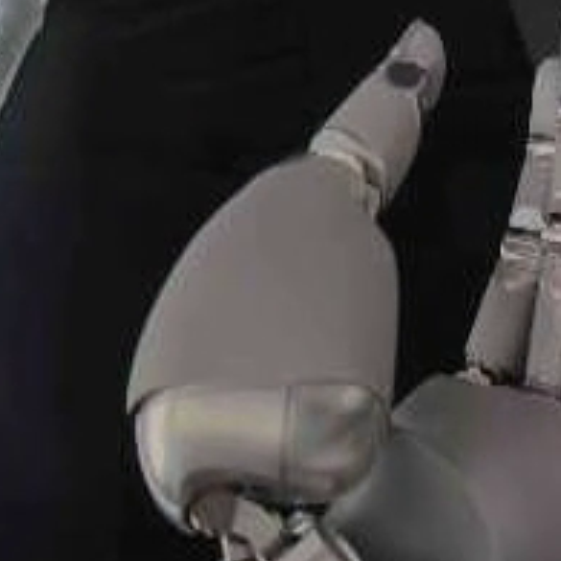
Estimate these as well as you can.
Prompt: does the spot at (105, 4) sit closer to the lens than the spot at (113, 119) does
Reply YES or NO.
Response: NO

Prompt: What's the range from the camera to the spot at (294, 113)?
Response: 93.9 centimetres

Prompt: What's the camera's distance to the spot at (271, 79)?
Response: 100.6 centimetres

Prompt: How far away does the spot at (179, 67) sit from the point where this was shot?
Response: 116.0 centimetres

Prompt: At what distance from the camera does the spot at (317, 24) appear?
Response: 100.4 centimetres

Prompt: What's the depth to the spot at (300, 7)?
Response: 105.0 centimetres

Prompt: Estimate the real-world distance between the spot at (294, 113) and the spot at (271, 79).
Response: 13.5 centimetres

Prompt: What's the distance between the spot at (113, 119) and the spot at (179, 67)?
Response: 24.9 centimetres

